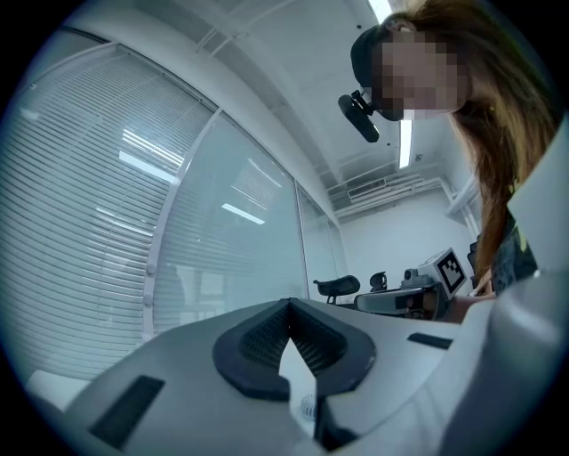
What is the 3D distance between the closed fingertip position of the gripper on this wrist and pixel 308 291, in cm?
112.4

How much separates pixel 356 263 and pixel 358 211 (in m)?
1.285

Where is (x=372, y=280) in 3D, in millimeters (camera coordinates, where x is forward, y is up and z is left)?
(1321, -578, -985)

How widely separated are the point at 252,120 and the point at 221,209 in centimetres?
113.9

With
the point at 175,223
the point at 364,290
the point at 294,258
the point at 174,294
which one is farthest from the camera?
the point at 364,290

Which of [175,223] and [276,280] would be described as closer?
[175,223]

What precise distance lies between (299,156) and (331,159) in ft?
2.509

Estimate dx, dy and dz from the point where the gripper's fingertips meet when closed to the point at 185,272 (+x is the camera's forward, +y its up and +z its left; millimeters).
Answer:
(310, -106, 385)

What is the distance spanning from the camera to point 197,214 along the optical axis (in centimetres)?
52.6

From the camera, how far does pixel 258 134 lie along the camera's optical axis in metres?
1.162

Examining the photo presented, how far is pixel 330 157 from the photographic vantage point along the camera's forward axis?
2.394 metres

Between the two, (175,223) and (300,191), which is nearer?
(175,223)

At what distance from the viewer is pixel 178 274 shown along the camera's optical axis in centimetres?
39.6

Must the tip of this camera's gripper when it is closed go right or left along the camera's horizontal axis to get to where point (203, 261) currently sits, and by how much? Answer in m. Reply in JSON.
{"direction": "left", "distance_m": 0.351}

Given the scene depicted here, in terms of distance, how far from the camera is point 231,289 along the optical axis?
562mm

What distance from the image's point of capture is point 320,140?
206.3cm

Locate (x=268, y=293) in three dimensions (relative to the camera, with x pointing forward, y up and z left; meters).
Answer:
(0.738, -0.370, 0.107)

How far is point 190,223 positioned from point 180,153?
367mm

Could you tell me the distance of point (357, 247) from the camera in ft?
9.843

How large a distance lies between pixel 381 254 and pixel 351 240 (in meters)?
0.781

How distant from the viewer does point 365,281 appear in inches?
104.64

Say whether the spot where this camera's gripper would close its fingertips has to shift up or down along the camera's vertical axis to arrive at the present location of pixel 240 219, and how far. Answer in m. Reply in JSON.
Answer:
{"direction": "up", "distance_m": 0.114}

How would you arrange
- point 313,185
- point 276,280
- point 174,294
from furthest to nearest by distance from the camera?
point 313,185
point 276,280
point 174,294

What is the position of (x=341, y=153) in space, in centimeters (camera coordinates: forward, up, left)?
(233.0, 151.4, -109.3)

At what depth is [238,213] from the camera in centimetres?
73.6

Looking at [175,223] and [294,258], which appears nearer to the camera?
[175,223]

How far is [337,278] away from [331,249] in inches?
18.25
